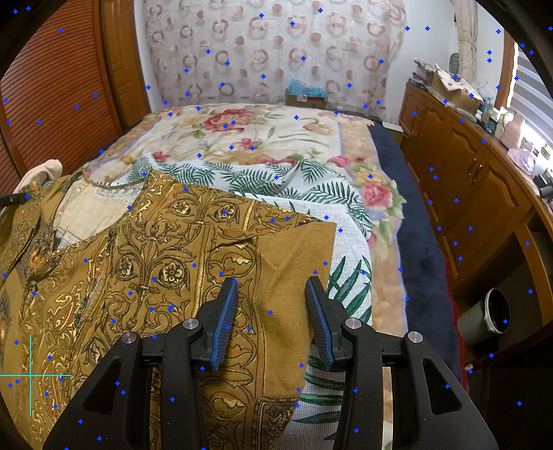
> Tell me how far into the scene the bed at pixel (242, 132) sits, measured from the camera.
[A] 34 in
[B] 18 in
A
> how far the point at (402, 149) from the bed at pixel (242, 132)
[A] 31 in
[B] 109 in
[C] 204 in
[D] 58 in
D
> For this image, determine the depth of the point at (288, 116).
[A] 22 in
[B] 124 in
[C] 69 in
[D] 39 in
D
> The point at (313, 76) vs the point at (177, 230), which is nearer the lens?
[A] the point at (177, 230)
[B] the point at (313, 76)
A
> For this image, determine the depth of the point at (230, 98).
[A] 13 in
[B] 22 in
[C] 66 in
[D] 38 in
C
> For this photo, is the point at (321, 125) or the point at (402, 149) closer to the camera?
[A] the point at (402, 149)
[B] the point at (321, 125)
B
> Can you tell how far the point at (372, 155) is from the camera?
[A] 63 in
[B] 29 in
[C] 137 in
B
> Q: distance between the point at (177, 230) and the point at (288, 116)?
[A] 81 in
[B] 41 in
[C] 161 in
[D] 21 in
B
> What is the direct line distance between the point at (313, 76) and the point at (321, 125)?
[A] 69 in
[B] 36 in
B
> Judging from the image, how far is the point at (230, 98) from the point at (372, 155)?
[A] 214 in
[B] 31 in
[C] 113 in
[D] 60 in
D
